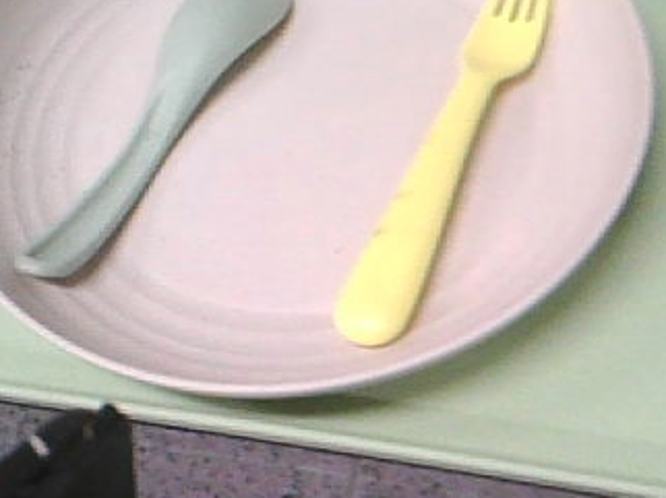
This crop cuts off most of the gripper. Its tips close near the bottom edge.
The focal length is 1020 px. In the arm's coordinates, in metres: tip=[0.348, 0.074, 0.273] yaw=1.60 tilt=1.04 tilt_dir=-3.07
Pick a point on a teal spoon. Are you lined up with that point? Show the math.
Teal spoon: pixel (232, 13)
Spot straight below the gripper: below the picture
Offset right in the picture ≈ -0.074 m
Offset up in the picture ≈ 0.228 m
Picture right, in the arm's axes = (cos(yaw), sin(yaw)) = (cos(1.60), sin(1.60)) = (-0.029, 1.000)
Picture up, in the arm's axes = (-sin(yaw), cos(yaw)) = (-1.000, -0.029)
Move = offset right · picture right + offset up · picture up = -0.074 · (-0.029, 1.000) + 0.228 · (-1.000, -0.029) = (-0.226, -0.081) m
Target = tip + move = (0.348, 0.074) + (-0.226, -0.081) = (0.122, -0.007) m
Length of the move = √((-0.226)² + (-0.081)²) = 0.240 m
Lined up (within 0.02 m)? 0.240 ≥ 0.02, so no
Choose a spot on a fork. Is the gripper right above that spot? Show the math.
Fork: pixel (387, 277)
Spot straight below the gripper: below the picture
Offset right in the picture ≈ -0.020 m
Offset up in the picture ≈ 0.121 m
Picture right, in the arm's axes = (cos(yaw), sin(yaw)) = (cos(1.60), sin(1.60)) = (-0.029, 1.000)
Picture up, in the arm's axes = (-sin(yaw), cos(yaw)) = (-1.000, -0.029)
Move = offset right · picture right + offset up · picture up = -0.020 · (-0.029, 1.000) + 0.121 · (-1.000, -0.029) = (-0.120, -0.024) m
Target = tip + move = (0.348, 0.074) + (-0.120, -0.024) = (0.228, 0.050) m
Length of the move = √((-0.120)² + (-0.024)²) = 0.122 m
Lined up (within 0.02 m)? 0.122 ≥ 0.02, so no
